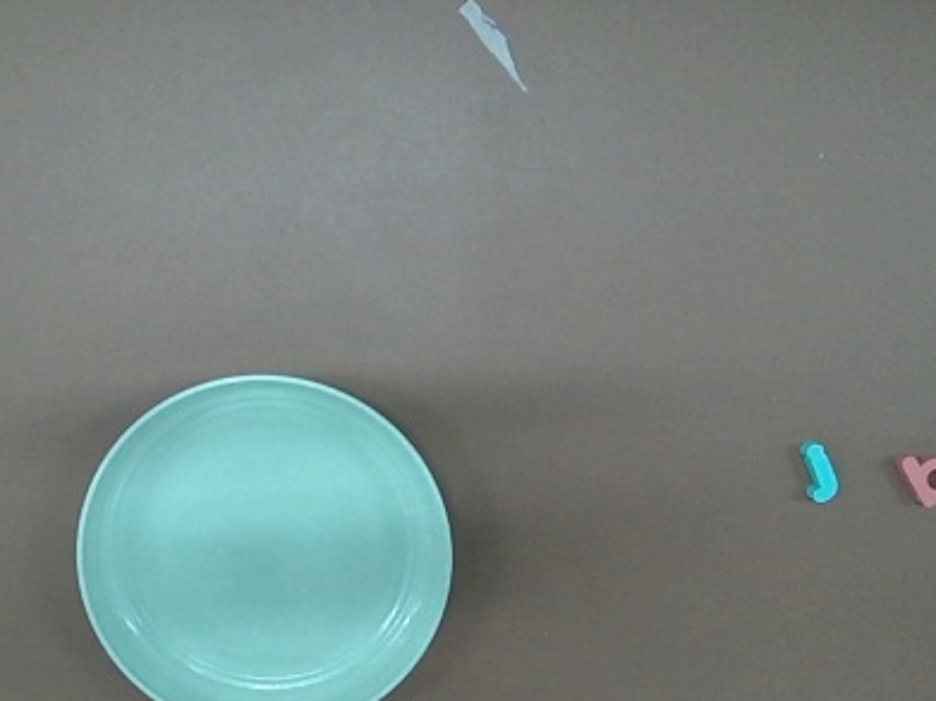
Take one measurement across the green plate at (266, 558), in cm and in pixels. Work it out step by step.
Actual size ≈ 19.7 cm
Edge pixels: (77, 555), (451, 555)
Size in pixels = 451 - 77 = 374 px
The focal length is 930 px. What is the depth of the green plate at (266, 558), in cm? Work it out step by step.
Distance = focal length · actual size / size in pixels = 930 · 19.7 / 374 = 49.0 cm
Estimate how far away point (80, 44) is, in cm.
47.5
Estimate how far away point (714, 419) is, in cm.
50.4
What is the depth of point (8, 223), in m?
0.489
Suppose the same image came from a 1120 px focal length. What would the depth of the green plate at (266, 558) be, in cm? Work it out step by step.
Distance = focal length · actual size / size in pixels = 1120 · 19.7 / 374 = 59.0 cm
